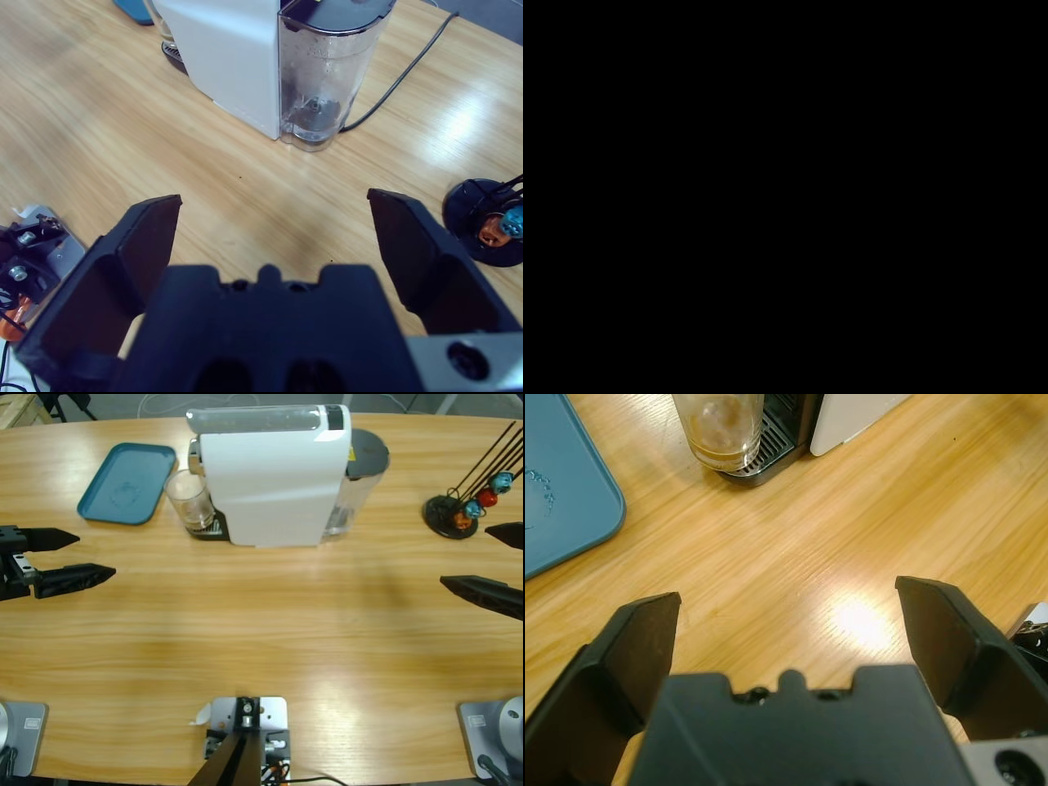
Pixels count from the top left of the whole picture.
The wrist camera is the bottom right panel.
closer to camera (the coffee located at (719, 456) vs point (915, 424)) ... the coffee located at (719, 456)
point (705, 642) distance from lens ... 24.7 centimetres
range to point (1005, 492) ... 33.9 centimetres
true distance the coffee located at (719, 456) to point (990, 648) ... 24.3 centimetres
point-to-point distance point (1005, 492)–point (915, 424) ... 13.2 centimetres
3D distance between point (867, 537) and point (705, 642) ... 19.5 centimetres
